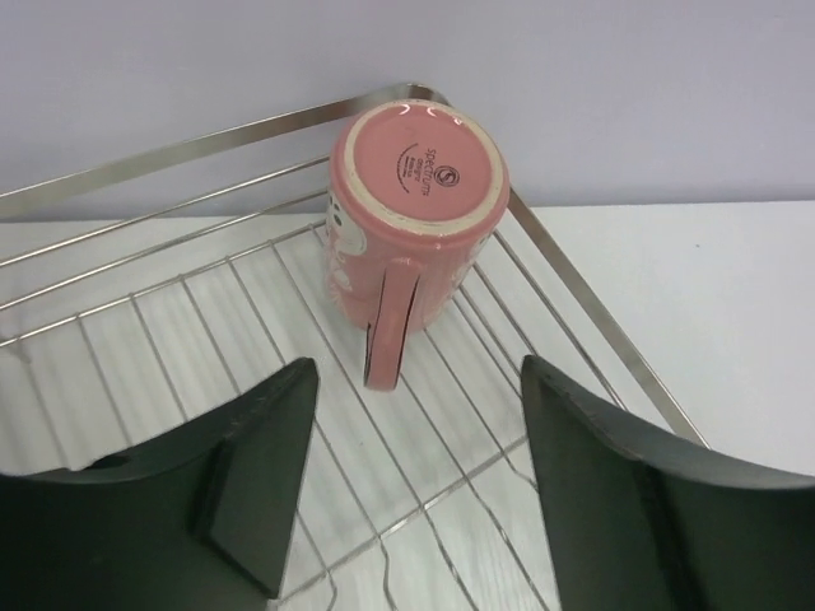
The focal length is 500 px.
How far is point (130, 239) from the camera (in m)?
0.327
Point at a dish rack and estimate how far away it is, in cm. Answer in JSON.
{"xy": [140, 321], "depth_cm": 30.4}
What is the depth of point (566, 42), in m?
0.287
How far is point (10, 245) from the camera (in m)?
0.308
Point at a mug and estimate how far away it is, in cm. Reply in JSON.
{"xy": [420, 181], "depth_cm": 22.6}
